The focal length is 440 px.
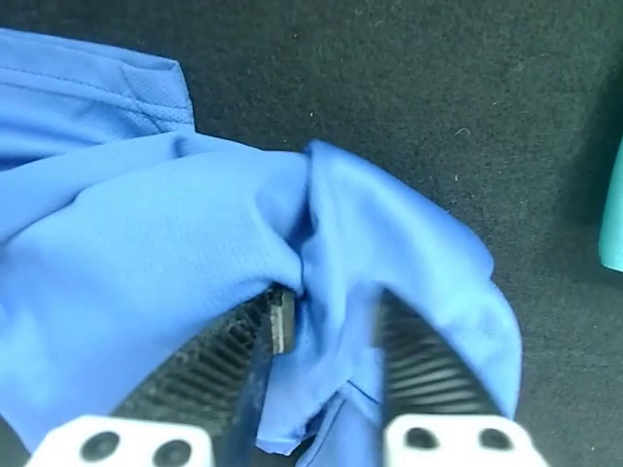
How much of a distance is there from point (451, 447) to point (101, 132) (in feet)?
0.47

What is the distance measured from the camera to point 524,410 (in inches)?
7.93

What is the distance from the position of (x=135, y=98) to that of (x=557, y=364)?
20.3 cm

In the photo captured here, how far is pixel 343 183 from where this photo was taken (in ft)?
0.44

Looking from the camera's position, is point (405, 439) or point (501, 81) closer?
point (405, 439)

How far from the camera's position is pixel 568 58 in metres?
0.16

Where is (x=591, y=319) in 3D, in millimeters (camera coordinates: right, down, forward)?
(121, 39, 188)

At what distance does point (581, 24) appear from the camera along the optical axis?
157mm

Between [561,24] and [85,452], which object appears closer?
[85,452]

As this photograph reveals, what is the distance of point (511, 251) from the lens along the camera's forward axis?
182mm

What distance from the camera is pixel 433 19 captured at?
0.524 feet

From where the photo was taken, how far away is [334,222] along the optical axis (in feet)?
0.44

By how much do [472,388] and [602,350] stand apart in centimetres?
14.1

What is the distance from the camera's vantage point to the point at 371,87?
167mm

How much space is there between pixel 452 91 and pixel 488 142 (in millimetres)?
24

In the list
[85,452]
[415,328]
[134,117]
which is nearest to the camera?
[85,452]

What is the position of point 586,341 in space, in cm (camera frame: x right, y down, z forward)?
(12.1, 5.0, 19.1)

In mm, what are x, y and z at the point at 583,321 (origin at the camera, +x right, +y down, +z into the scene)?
(118, 40, 188)

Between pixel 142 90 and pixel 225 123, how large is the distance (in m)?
0.03

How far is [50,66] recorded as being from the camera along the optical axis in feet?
0.49

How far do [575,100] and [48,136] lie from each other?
189mm

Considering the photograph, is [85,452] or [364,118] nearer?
[85,452]

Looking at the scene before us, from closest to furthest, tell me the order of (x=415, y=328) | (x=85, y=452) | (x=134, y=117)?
1. (x=85, y=452)
2. (x=415, y=328)
3. (x=134, y=117)
